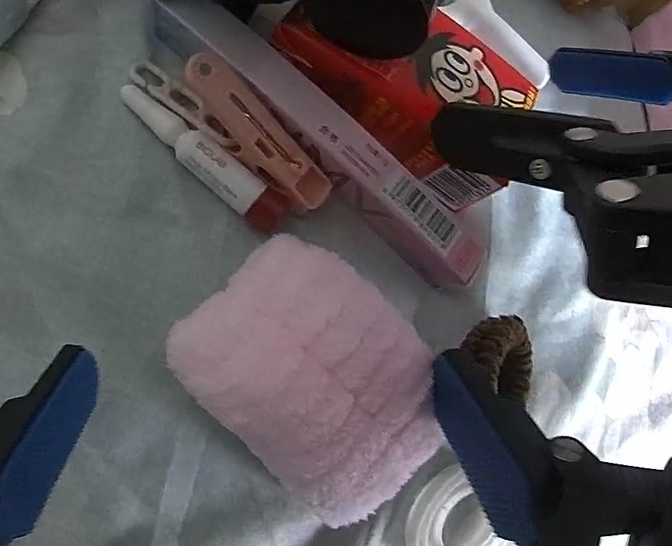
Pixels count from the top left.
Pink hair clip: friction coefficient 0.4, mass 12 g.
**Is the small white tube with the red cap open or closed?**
The tube is closed, with its cap on.

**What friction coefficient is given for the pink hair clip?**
It is 0.4.

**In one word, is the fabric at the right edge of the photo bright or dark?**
Bright

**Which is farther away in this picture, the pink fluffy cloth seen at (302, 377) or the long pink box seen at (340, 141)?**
long pink box

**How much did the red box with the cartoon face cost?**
The photo can't tell us what the red box cost.

